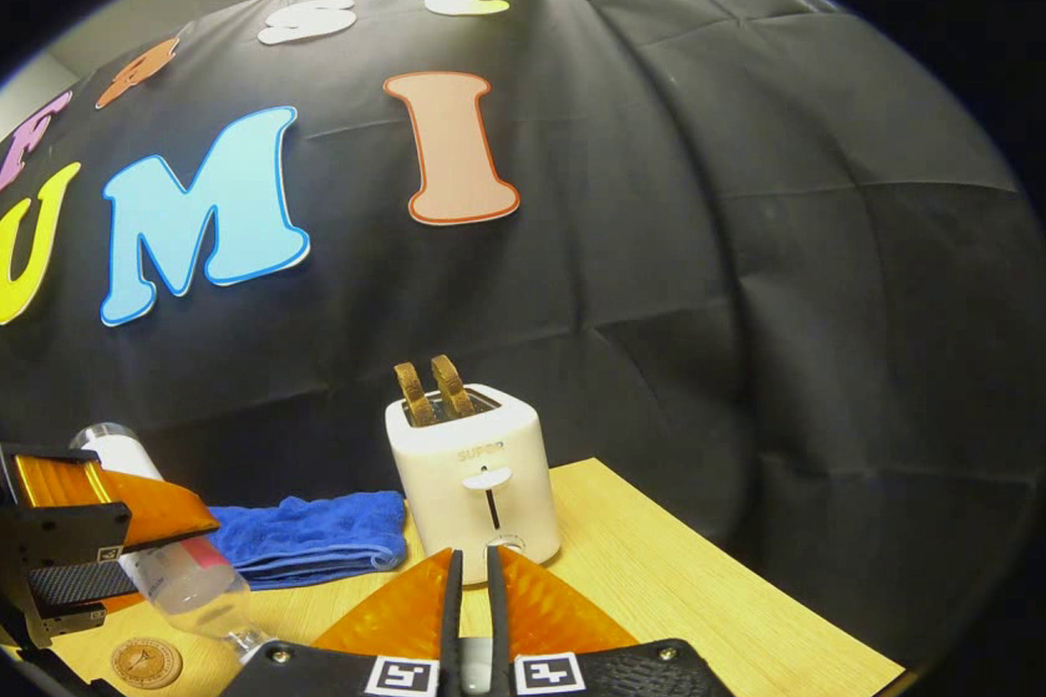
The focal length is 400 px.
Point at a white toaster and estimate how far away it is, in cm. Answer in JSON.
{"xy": [471, 458], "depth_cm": 28.9}
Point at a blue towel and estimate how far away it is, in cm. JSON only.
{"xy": [294, 545], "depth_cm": 37.7}
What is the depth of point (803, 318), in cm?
34.6
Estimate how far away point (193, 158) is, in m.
0.392
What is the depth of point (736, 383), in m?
0.456
